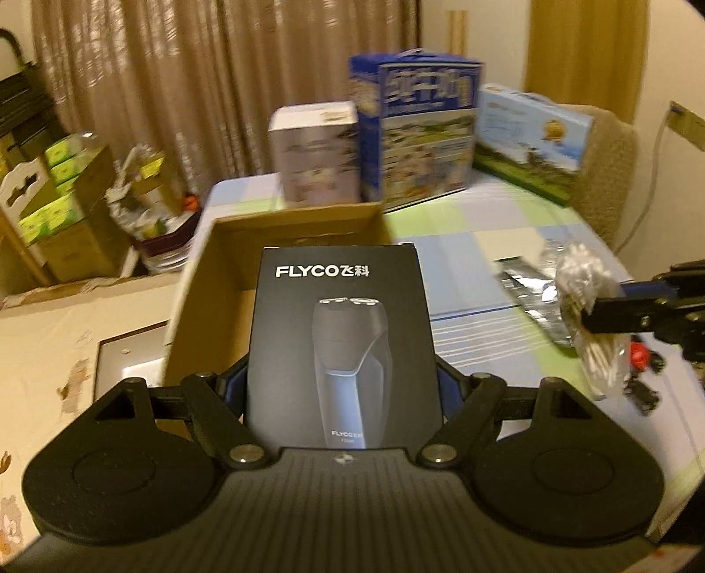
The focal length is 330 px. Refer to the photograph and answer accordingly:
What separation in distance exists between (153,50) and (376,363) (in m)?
1.653

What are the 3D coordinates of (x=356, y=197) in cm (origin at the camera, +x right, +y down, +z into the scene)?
(2.3, -14.6, 57.3)

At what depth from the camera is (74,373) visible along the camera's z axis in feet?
2.151

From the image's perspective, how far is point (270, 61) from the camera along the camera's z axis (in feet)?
3.975

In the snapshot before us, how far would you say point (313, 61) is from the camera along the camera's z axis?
124.4 cm

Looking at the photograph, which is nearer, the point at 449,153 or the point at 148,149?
the point at 449,153

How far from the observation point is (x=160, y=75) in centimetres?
111.6

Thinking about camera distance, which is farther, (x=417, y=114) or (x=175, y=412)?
(x=417, y=114)

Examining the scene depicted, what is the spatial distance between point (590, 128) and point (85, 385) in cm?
132.1

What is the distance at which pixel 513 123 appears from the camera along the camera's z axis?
585mm

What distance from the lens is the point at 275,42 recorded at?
1146 mm

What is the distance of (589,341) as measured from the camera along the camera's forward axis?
12.6 centimetres

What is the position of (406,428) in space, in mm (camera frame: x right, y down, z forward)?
(22, 53, 108)

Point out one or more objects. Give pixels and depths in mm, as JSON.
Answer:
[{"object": "black shaver box", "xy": [342, 340], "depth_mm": 128}, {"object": "open cardboard box", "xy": [235, 253], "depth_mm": 424}]

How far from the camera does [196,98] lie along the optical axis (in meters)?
1.273

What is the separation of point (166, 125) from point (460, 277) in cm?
154.3

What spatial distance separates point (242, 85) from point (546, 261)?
1.369 m

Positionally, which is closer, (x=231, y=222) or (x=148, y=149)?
(x=231, y=222)
